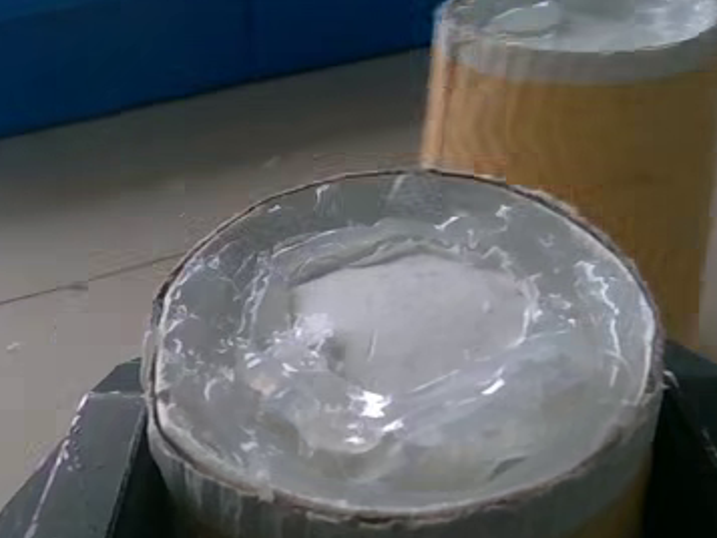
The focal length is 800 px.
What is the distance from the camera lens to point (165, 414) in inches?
2.63

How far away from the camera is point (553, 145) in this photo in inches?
5.84

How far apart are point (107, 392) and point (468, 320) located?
3.8cm

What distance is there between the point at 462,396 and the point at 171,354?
0.03 metres

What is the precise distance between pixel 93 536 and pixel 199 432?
0.01 metres

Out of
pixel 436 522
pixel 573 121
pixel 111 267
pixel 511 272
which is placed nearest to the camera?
pixel 436 522

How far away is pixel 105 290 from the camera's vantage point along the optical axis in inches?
9.76

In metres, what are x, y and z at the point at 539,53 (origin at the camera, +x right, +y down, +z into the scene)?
(0.032, -0.038, 0.144)

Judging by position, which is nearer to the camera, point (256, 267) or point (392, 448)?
point (392, 448)

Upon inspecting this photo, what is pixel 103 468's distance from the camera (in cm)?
6.7

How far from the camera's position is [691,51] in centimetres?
14.2

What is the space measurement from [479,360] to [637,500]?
1.8cm

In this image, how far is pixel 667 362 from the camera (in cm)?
7.8

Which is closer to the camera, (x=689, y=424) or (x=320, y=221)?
(x=689, y=424)

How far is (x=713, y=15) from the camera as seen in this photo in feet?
0.48

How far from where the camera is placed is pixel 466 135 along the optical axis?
0.523ft

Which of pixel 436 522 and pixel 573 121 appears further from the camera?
pixel 573 121

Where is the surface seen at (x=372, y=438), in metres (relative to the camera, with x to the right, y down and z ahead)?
(0.001, 0.014, 0.065)

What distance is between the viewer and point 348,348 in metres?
0.08

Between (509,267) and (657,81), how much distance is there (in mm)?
75

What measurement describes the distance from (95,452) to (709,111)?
13.0 centimetres

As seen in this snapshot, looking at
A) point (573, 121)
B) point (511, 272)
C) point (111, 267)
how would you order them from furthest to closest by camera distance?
point (111, 267) → point (573, 121) → point (511, 272)

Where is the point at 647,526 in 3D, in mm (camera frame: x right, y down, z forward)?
(27, 24, 73)
